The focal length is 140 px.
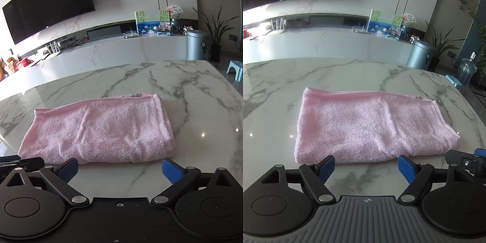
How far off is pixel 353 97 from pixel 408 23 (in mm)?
1477

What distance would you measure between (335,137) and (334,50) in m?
1.302

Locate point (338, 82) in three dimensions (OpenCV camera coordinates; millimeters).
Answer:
(-67, -100, 348)

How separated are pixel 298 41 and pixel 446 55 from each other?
194.7 cm

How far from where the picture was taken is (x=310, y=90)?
25.4 centimetres

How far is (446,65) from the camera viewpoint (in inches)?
69.75

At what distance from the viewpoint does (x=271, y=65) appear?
373 millimetres

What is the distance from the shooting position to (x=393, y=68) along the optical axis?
0.477 metres

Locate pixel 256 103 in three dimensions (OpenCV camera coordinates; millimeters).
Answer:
(-251, -43, 250)

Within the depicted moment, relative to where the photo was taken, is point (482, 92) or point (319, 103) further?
point (482, 92)

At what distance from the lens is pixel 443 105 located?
37.8 centimetres

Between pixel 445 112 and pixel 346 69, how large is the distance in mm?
322

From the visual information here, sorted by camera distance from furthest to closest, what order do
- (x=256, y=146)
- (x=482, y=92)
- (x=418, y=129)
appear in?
(x=482, y=92), (x=418, y=129), (x=256, y=146)

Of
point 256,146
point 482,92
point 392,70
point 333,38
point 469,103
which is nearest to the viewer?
point 256,146

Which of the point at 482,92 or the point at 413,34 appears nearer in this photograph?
the point at 413,34

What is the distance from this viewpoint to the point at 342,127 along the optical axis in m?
0.231

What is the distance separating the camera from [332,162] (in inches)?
5.14

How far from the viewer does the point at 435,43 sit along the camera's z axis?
132.3cm

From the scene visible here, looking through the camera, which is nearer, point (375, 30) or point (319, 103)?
point (319, 103)

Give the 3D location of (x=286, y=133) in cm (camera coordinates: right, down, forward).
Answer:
(-13.7, 2.1, 22.0)

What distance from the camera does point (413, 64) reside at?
1287 mm

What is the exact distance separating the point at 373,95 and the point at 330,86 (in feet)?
0.386

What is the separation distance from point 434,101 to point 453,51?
198.8 cm
